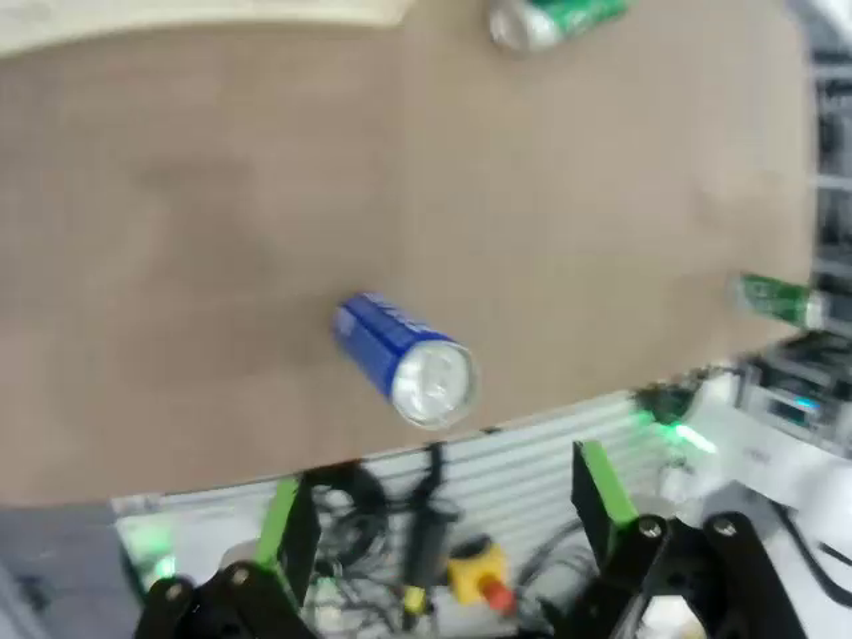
the blue-and-white can at x=421, y=369 depth estimate	10.0 inches
point-to-point distance the green can at x=796, y=305–the blue-and-white can at x=421, y=369	19.6 inches
the blue-and-white can at x=421, y=369 real width	1.8 inches
the green can at x=796, y=305 depth from viewpoint	18.3 inches
